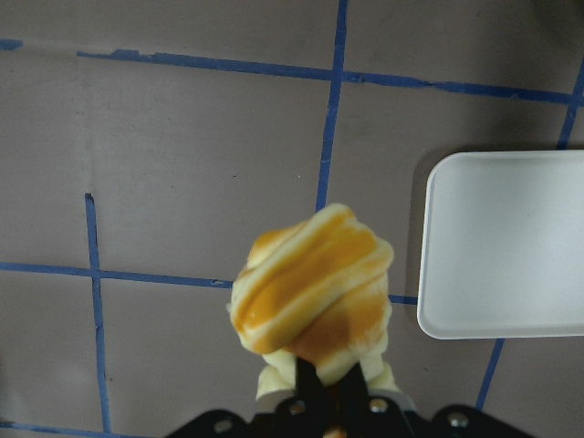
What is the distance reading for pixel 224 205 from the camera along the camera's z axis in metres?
0.452

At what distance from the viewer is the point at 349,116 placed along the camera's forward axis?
419 millimetres

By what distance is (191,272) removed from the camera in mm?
479

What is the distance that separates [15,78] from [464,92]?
43.6 cm

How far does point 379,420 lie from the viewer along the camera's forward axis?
0.352 ft

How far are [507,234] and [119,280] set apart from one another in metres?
0.434

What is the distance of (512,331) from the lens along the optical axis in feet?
1.639

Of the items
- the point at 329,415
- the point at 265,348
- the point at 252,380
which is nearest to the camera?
the point at 329,415

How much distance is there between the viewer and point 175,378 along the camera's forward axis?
53.1cm

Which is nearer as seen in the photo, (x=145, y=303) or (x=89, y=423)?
(x=145, y=303)

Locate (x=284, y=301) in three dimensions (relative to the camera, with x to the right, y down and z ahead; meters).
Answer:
(-0.003, 0.028, 0.143)

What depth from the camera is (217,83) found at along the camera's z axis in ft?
1.343

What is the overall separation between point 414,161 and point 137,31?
0.296 meters

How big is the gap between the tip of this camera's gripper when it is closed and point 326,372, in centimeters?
2.3

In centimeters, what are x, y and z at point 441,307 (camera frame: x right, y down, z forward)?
(17.0, 10.3, 48.9)

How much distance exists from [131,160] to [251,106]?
5.34 inches

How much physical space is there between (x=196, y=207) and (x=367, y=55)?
0.230m

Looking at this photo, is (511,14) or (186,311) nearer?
(511,14)

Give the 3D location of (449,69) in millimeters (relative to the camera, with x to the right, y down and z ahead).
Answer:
(148, -142, 404)

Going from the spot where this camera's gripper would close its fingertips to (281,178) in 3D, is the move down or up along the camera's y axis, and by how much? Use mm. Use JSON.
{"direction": "up", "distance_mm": 100}

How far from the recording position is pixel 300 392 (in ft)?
0.402

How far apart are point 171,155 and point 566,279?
1.491 feet

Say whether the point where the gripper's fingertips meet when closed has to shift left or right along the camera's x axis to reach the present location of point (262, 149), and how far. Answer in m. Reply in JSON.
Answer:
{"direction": "left", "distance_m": 0.044}

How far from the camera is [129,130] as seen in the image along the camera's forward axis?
0.425 metres

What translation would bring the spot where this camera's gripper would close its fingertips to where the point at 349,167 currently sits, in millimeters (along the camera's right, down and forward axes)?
(46, -111, 277)

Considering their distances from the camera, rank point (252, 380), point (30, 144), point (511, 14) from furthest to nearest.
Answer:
1. point (252, 380)
2. point (30, 144)
3. point (511, 14)
